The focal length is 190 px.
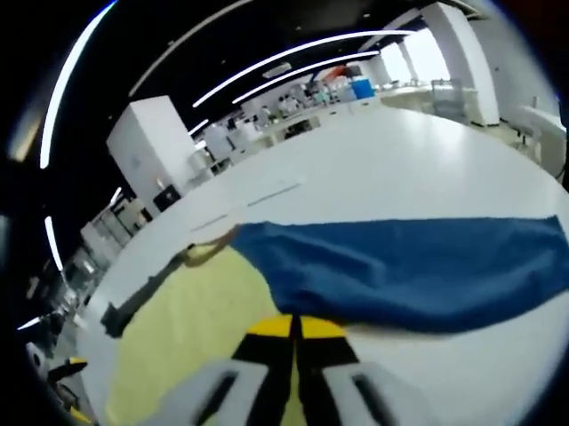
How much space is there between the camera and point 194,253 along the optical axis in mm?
298

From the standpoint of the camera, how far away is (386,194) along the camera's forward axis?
20.7 centimetres

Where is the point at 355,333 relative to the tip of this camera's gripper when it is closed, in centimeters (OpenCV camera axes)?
(3.1, 1.6, -1.9)

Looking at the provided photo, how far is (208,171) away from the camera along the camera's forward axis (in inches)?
107.32

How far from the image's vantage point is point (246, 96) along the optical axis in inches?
189.69

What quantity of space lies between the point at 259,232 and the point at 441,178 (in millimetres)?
259

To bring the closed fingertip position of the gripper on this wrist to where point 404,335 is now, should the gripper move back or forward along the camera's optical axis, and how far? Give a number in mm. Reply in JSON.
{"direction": "back", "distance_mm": 39}

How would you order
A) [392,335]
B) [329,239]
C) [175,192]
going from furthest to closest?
[175,192]
[329,239]
[392,335]

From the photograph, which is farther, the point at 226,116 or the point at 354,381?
the point at 226,116

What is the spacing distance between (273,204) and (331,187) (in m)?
0.104

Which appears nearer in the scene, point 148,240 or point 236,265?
point 236,265

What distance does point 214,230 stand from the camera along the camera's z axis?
350 mm

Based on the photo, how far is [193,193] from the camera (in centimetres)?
91.5

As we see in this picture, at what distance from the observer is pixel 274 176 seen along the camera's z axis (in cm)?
44.2

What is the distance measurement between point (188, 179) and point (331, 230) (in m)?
3.052

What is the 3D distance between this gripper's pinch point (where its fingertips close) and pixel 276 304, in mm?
32

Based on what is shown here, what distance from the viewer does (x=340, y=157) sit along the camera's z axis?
36.4 cm

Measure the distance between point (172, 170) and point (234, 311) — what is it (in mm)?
2977

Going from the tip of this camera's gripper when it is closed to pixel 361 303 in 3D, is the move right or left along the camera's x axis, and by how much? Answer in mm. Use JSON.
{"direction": "right", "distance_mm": 34}

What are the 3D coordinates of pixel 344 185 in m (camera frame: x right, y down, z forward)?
(0.078, -0.065, 0.269)

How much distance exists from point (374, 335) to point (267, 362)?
0.250ft

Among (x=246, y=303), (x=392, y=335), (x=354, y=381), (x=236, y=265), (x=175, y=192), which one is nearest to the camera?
(x=354, y=381)

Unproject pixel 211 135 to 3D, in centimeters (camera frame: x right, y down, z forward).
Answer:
(-104.3, -119.5, 201.8)

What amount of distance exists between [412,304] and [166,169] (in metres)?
3.056

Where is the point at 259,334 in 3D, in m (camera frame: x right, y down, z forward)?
(-0.017, 0.054, 0.084)

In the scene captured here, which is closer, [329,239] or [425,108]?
[329,239]

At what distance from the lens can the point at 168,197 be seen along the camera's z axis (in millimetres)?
2262
